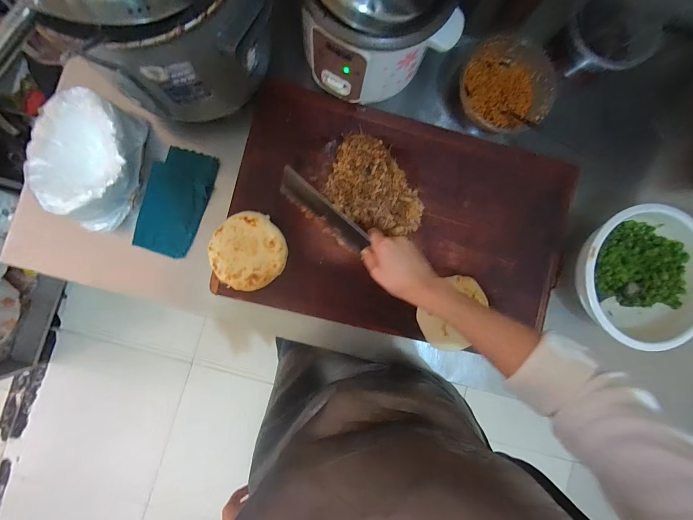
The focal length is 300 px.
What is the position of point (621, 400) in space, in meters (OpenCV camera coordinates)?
(0.256, 0.131, 0.284)

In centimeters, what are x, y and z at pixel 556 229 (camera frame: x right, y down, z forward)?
(38.3, -5.6, 55.4)

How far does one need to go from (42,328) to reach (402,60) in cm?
153.0

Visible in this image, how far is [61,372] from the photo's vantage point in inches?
48.19

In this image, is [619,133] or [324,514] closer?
[324,514]

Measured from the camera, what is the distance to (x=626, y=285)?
0.569 m

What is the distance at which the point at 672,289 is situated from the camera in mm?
553

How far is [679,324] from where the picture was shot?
543mm

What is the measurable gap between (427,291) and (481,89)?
1.286ft

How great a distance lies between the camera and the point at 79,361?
1240mm

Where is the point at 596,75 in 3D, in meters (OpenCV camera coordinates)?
(0.477, -0.352, 0.582)

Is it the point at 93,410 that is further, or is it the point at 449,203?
the point at 93,410

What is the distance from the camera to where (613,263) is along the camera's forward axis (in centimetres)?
55.9

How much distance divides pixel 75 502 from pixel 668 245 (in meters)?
2.133

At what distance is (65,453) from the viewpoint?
1.270 meters

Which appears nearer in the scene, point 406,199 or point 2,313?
point 406,199

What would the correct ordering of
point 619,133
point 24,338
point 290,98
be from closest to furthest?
point 290,98 → point 619,133 → point 24,338

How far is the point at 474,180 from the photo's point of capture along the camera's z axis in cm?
54.3

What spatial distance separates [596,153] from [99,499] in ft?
6.910

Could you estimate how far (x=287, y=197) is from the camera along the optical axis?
49.5cm

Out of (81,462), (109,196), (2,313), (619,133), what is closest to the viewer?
(109,196)

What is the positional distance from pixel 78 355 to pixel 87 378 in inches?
4.62

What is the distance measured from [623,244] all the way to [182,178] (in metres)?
0.791
